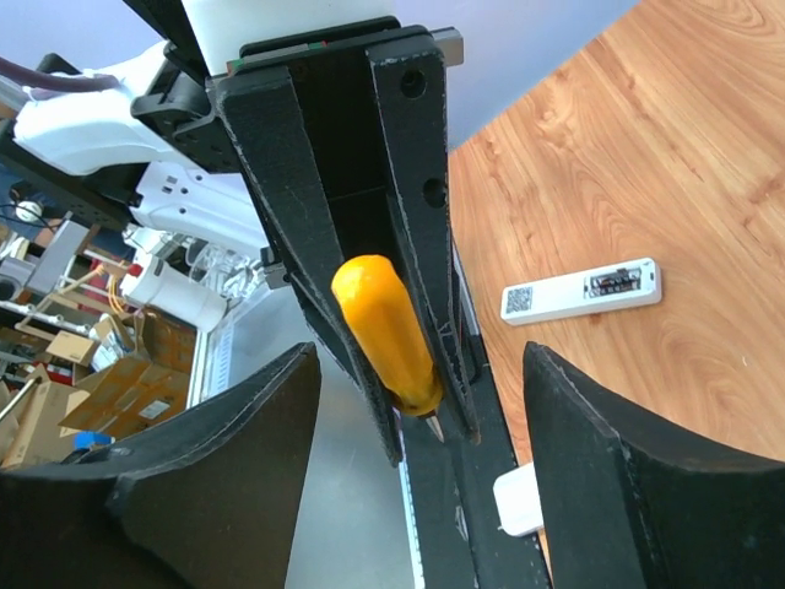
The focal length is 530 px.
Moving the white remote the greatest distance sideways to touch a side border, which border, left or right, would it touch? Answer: left
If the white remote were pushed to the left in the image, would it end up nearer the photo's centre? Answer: yes
